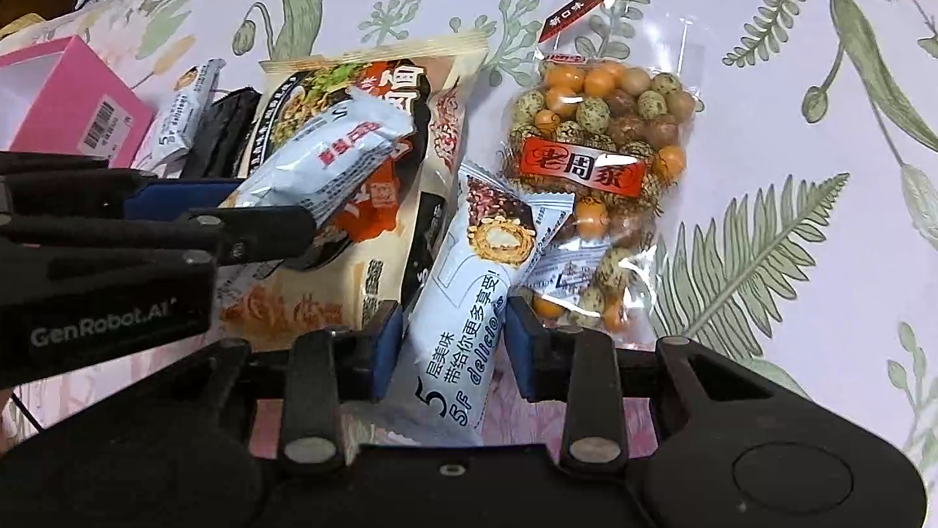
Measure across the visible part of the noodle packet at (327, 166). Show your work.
True size ≈ 3.2 cm
Edges: (295, 132), (353, 194)
Apparent size = sqrt((353 - 295)^2 + (194 - 132)^2) = 85 px
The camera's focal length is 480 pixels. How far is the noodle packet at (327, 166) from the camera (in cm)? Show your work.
Distance = focal length * true size / apparent size = 480 * 3.2 / 85 = 18.1 cm
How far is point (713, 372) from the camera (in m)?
0.08
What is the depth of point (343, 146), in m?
0.17
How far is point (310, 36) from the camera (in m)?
0.34
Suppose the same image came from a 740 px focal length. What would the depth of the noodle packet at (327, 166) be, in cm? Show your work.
Distance = focal length * true size / apparent size = 740 * 3.2 / 85 = 27.9 cm
